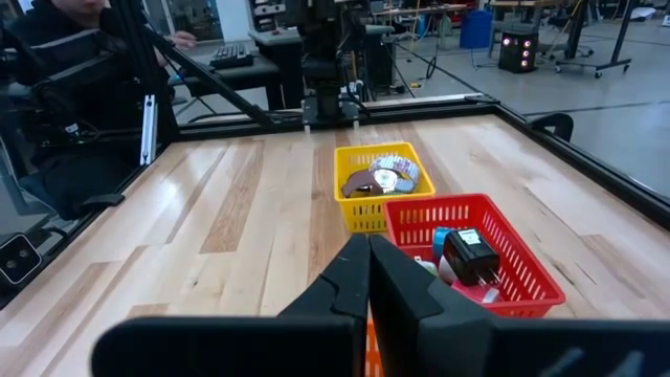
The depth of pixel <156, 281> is 14.5 inches.
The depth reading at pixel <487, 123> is 28.1 inches.
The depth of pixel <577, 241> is 14.7 inches.
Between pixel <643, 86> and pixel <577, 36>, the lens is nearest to pixel <643, 86>.
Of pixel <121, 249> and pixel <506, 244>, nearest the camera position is pixel <506, 244>.
